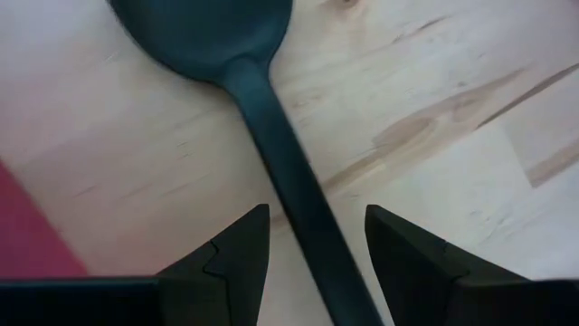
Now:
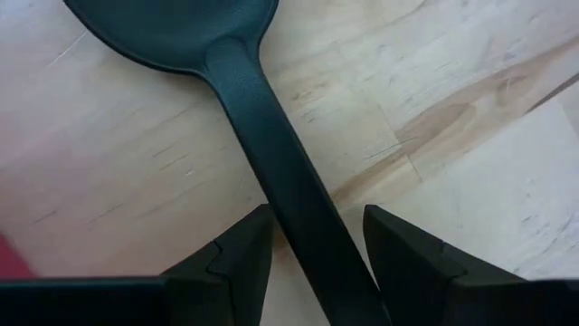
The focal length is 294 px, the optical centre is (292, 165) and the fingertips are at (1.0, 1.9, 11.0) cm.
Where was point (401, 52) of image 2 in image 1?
[379, 76]
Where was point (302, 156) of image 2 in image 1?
[304, 155]
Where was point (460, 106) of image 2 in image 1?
[424, 120]
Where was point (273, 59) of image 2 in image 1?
[278, 75]
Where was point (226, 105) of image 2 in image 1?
[243, 110]
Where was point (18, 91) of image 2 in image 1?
[70, 88]
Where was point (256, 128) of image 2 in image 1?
[267, 130]
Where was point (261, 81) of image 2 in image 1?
[270, 94]
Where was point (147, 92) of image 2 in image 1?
[175, 96]
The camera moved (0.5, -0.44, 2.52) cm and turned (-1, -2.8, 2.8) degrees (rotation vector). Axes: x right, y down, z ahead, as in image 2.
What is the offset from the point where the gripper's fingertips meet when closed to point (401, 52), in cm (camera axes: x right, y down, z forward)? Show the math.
Match in image 1: (379, 76)
Lens distortion: small
With the camera's turn undone = (379, 76) rotated by (1, 2.8, -2.8) degrees = (391, 64)
Disparity in y = 64 - 52 = 12 px
Pixels from centre = 64 - 165 = -101 px
Depth = (focal length * move down - pixels from centre * move ahead) / disparity = (294 * (-0.44) - (-101) * 2.52) / 12 = (-129.36 - (-254.52)) / 12 = 125.16 / 12 = 10.4 cm
Right of the camera = (x - centre x) * depth / focal length = (401 - 292) * 10.4 / 294 = 3.9 cm
Down from the camera = (y - centre y) * depth / focal length = (52 - 165) * 10.4 / 294 = -4.0 cm
From the fingertips = (right, down, depth) - fingertips = (3.9, -4.0, 10.4) - (1.0, 1.9, 11.0) = (2.9, -5.9, -0.6) cm
Would closing now pinch that exact spot? no
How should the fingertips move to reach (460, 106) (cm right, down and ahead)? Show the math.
Match in image 1: (424, 120)
Lens distortion: small
With the camera's turn undone = (424, 120) rotated by (1, 2.8, -2.8) degrees = (440, 107)
Disparity in x = 440 - 460 = -20 px
Pixels from centre = 440 - 292 = 148 px
Depth = (focal length * move right - pixels from centre * move ahead) / disparity = (294 * 0.5 - 148 * 2.52) / (-20) = (147 - 372.96) / (-20) = -225.96 / (-20) = 11.3 cm
Right of the camera = (x - centre x) * depth / focal length = (460 - 292) * 11.3 / 294 = 6.5 cm
Down from the camera = (y - centre y) * depth / focal length = (106 - 165) * 11.3 / 294 = -2.3 cm
From the fingertips = (right, down, depth) - fingertips = (6.5, -2.3, 11.3) - (1.0, 1.9, 11.0) = (5.5, -4.2, 0.3) cm
Would closing now pinch that exact spot? no
